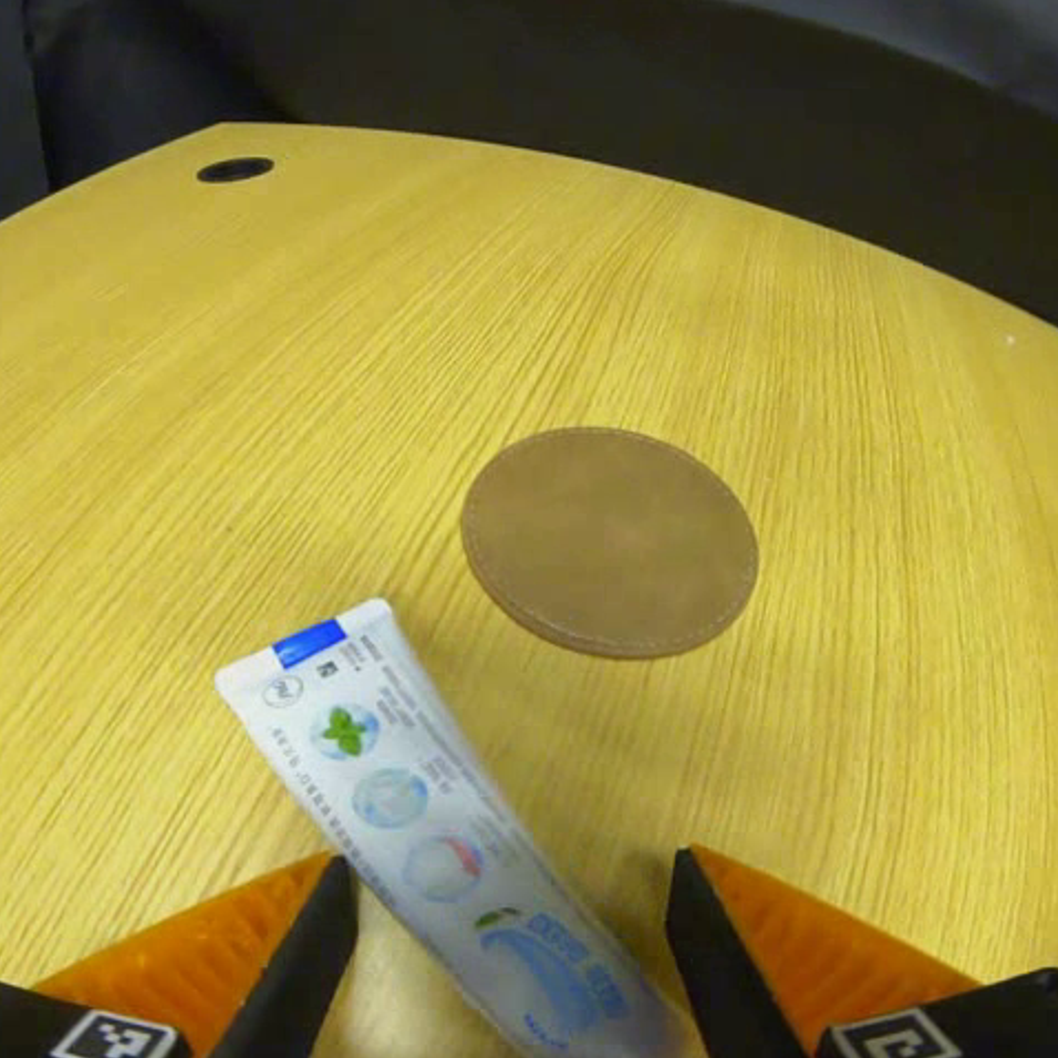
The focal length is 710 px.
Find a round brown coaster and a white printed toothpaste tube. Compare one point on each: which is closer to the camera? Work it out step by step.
Round brown coaster: at (607, 525), depth ≈ 21.9 cm
White printed toothpaste tube: at (410, 806), depth ≈ 13.9 cm
Depths: 13.9 < 21.9
Closer: white printed toothpaste tube
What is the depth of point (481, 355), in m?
0.272
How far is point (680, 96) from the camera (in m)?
0.365
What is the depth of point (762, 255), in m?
0.376
